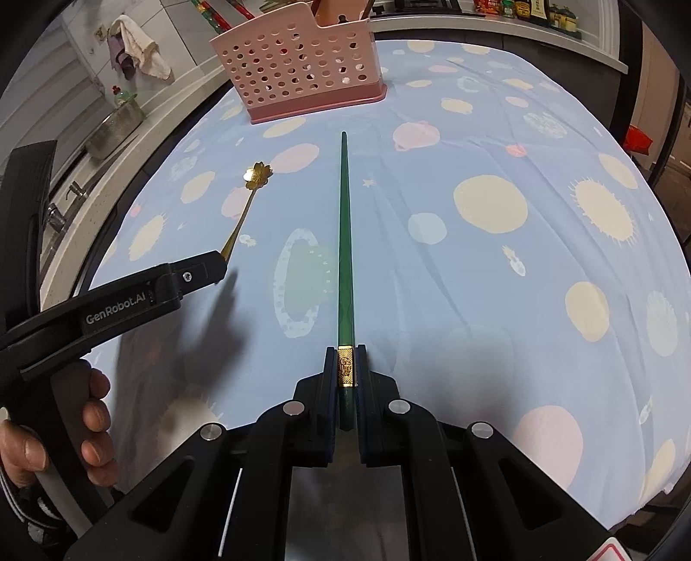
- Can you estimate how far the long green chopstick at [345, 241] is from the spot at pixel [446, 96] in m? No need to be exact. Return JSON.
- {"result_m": 0.23}
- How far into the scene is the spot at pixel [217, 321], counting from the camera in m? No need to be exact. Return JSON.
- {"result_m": 0.16}
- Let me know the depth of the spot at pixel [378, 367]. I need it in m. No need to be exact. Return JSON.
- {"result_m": 0.12}
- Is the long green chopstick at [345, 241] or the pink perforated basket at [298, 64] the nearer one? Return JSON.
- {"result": "long green chopstick"}
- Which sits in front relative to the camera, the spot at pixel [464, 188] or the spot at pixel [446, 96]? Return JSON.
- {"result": "spot at pixel [464, 188]"}
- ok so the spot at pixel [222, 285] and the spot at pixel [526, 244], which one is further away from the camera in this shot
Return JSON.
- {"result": "spot at pixel [222, 285]"}
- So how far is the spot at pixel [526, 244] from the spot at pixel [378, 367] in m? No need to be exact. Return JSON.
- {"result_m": 0.11}
